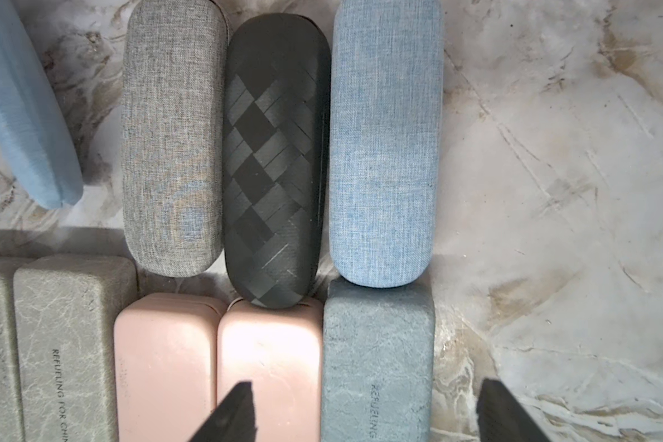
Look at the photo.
### In this wrist-cam shot, is the black case at pixel (278, 65) on the left or the right side of the fingers?
left

### Along the line the hand is pointing, how far ahead of the fingertips does the black case at pixel (278, 65) lie?
14.6 cm

### How far up or down in the gripper frame must the TCP shift to be aligned with the black case at pixel (278, 65)?
5.3 cm up

